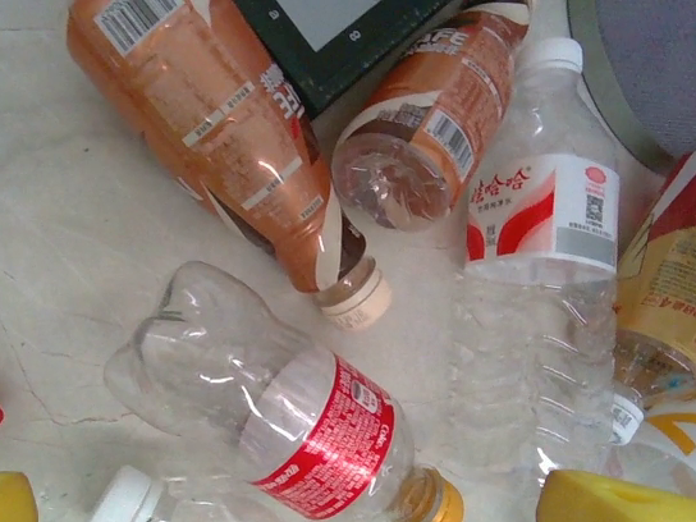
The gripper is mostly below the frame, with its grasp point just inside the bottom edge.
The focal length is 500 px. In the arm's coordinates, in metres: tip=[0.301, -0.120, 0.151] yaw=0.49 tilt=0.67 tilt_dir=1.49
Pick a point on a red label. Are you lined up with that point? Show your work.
Red label: at (342, 454)
Spot straight below the gripper: (184, 434)
Offset right in the picture ≈ 0.051 m
Offset up in the picture ≈ -0.008 m
Picture right, in the arm's axes = (cos(yaw), sin(yaw)) = (cos(0.49), sin(0.49)) = (0.882, 0.471)
Picture up, in the arm's axes = (-sin(yaw), cos(yaw)) = (-0.471, 0.882)
Move = offset right × picture right + offset up × picture up = 0.051 × (0.882, 0.471) + (-0.008) × (-0.471, 0.882) = (0.049, 0.017) m
New position = tip + move = (0.301, -0.120) + (0.049, 0.017) = (0.350, -0.103) m
Length of the move = √(0.049² + 0.017²) = 0.052 m
Lined up (within 0.02 m)? 0.052 ≥ 0.02, so no
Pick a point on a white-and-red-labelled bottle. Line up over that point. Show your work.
White-and-red-labelled bottle: at (210, 370)
Spot straight below the gripper: (184, 434)
Offset right in the picture ≈ 0.006 m
Offset up in the picture ≈ 0.022 m
Picture right, in the arm's axes = (cos(yaw), sin(yaw)) = (cos(0.49), sin(0.49)) = (0.882, 0.471)
Picture up, in the arm's axes = (-sin(yaw), cos(yaw)) = (-0.471, 0.882)
Move = offset right × picture right + offset up × picture up = 0.006 × (0.882, 0.471) + 0.022 × (-0.471, 0.882) = (-0.005, 0.022) m
New position = tip + move = (0.301, -0.120) + (-0.005, 0.022) = (0.296, -0.098) m
Length of the move = √((-0.005)² + 0.022²) = 0.023 m
Lined up before the move (within 0.02 m)? 0.023 ≥ 0.02, so no
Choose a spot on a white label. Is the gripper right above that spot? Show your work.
White label: at (126, 22)
Spot straight below the gripper: (184, 434)
Offset right in the picture ≈ -0.025 m
Offset up in the picture ≈ 0.132 m
Picture right, in the arm's axes = (cos(yaw), sin(yaw)) = (cos(0.49), sin(0.49)) = (0.882, 0.471)
Picture up, in the arm's axes = (-sin(yaw), cos(yaw)) = (-0.471, 0.882)
Move = offset right × picture right + offset up × picture up = -0.025 × (0.882, 0.471) + 0.132 × (-0.471, 0.882) = (-0.084, 0.105) m
New position = tip + move = (0.301, -0.120) + (-0.084, 0.105) = (0.217, -0.015) m
Length of the move = √((-0.084)² + 0.105²) = 0.134 m
Lined up (within 0.02 m)? 0.134 ≥ 0.02, so no
